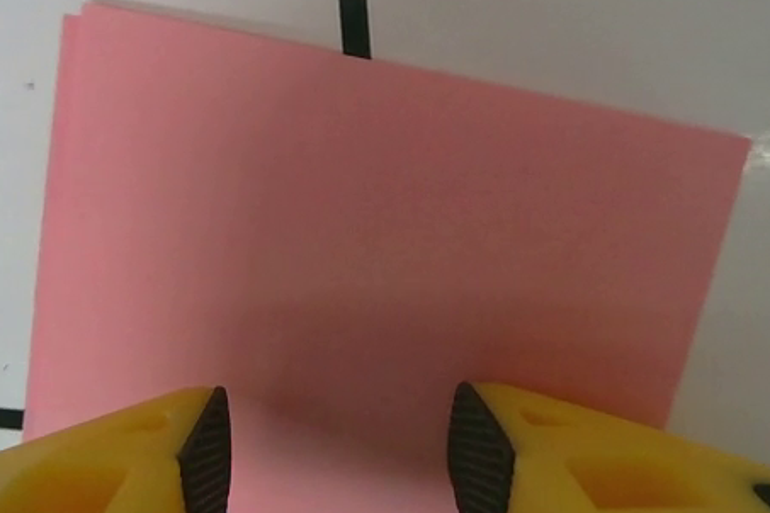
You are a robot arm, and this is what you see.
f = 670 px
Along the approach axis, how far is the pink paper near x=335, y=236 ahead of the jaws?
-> 14mm
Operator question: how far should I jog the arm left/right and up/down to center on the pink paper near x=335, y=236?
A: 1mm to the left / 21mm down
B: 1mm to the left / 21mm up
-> B
